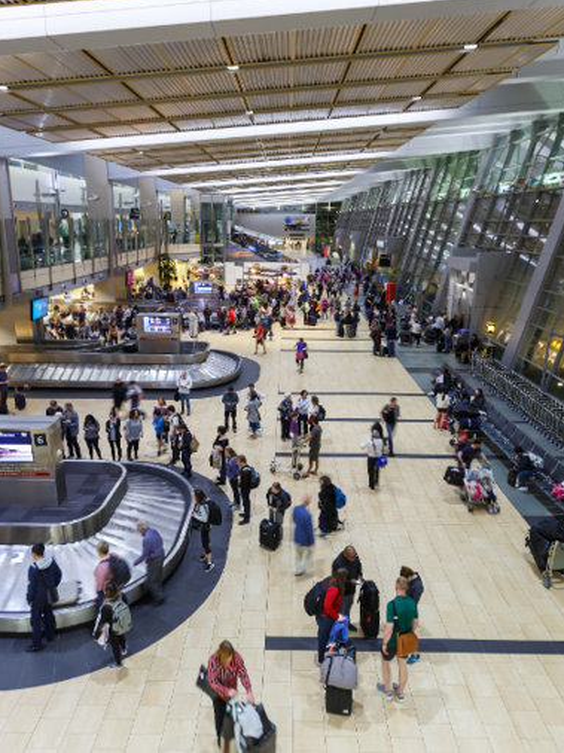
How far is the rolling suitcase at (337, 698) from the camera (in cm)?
536.3
